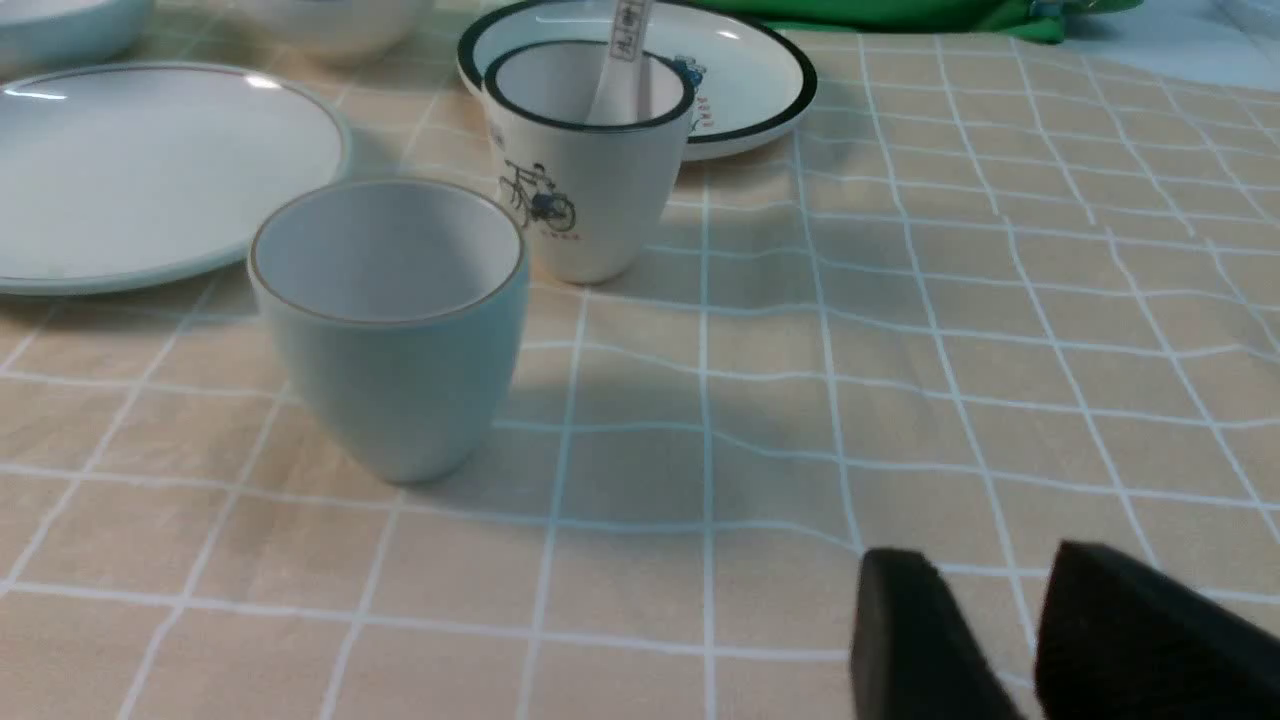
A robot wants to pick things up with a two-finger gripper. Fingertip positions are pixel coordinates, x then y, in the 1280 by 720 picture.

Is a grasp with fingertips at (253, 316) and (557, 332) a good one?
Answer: Yes

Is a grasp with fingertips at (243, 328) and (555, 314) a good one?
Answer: Yes

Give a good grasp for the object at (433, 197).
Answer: [[237, 342], [554, 308]]

